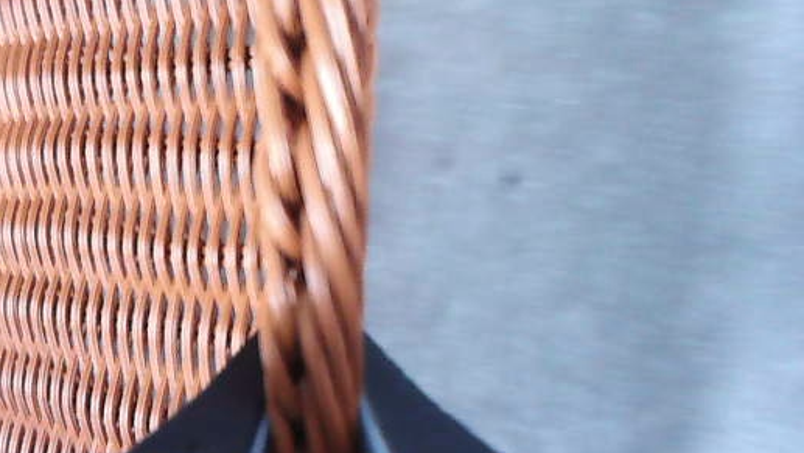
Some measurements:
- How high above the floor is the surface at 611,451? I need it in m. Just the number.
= 0.000
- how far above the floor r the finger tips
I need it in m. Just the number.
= 0.124
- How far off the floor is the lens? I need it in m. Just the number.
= 0.249
